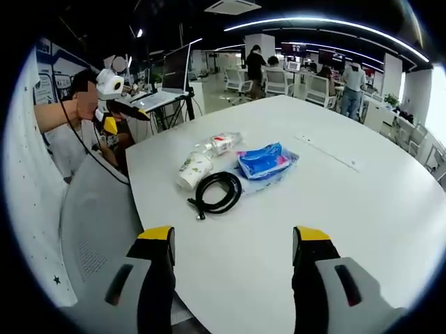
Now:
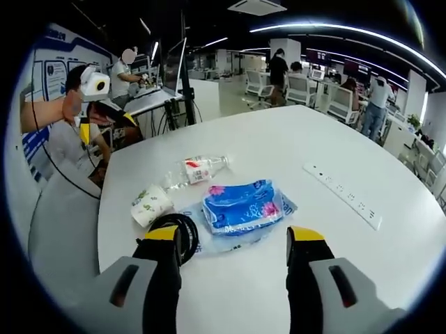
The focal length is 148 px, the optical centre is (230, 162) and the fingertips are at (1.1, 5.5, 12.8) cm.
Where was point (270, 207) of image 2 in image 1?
[281, 159]
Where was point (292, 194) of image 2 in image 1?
[292, 152]
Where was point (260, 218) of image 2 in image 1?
[276, 165]
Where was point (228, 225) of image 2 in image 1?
[258, 172]
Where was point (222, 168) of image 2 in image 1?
[239, 141]
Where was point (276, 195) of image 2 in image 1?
[284, 151]
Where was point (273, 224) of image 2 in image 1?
[286, 168]
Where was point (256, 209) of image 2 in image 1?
[272, 161]
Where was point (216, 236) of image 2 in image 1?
[251, 180]
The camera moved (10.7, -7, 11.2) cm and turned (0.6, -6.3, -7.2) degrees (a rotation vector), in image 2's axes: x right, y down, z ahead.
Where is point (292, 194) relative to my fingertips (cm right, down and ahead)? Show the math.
Same point in image 1: (292, 152)
Lens distortion: too large to triangulate
Depth by eye ≈ 31.3 cm
Right of the camera ≈ 14.1 cm
Down from the camera ≈ 7.5 cm
Offset = (right, down, depth) − fingertips = (14.1, 7.5, 31.3) − (1.1, 5.5, 12.8) = (13.0, 2.0, 18.5) cm
Is that point where the fingertips would close? no
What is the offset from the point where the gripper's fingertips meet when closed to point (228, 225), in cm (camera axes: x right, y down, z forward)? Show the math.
Same point in image 1: (258, 172)
Lens distortion: too large to triangulate
Depth by eye ≈ 23.7 cm
Right of the camera ≈ -0.3 cm
Down from the camera ≈ 11.0 cm
Offset = (right, down, depth) − fingertips = (-0.3, 11.0, 23.7) − (1.1, 5.5, 12.8) = (-1.4, 5.5, 10.9) cm
Is that point where the fingertips would close? no
